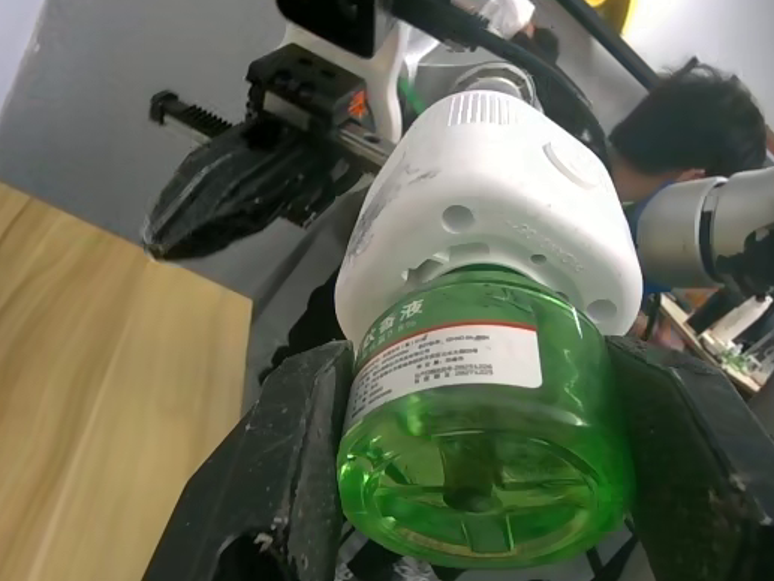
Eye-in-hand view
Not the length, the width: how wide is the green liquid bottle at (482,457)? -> About 3.6cm, judging by the image.
